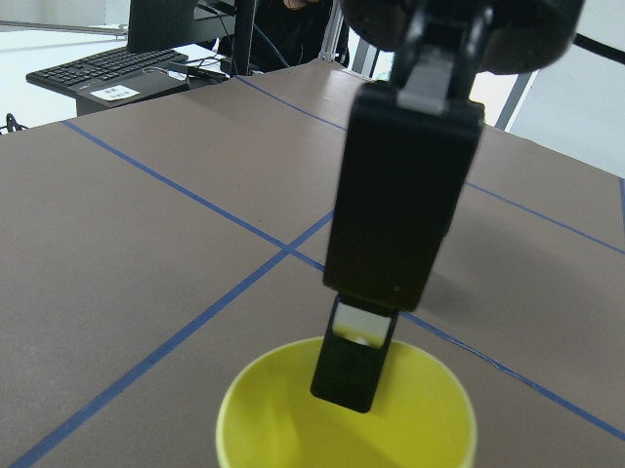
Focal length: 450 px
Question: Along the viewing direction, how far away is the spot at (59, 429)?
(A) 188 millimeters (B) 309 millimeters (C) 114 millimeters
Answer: B

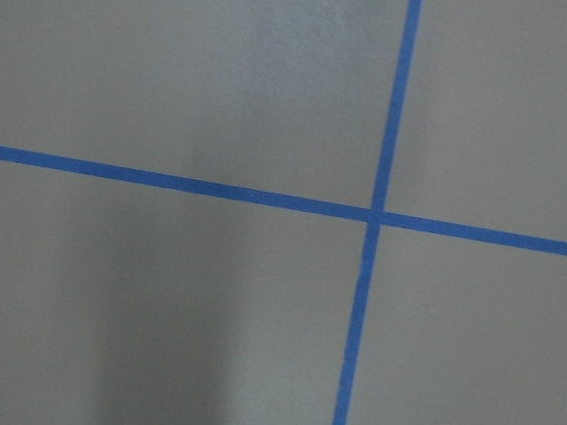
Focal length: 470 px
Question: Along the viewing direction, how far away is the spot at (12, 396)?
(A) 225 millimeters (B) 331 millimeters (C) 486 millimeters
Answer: B

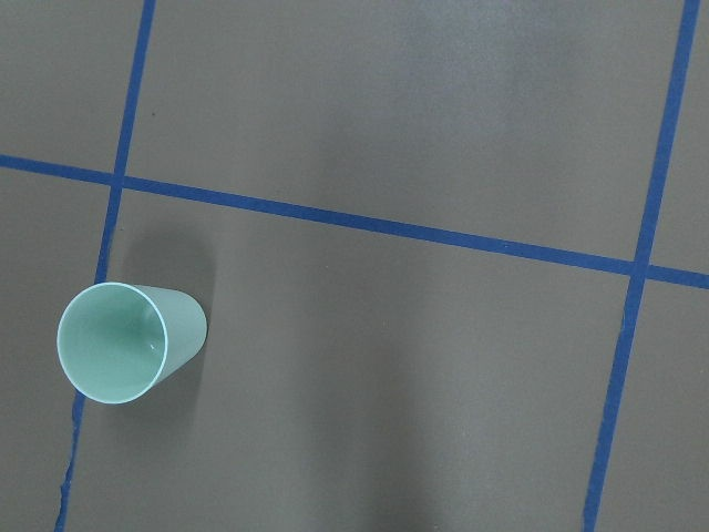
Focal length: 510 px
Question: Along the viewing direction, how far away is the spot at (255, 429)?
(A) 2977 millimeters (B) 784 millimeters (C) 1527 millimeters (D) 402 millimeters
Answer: D

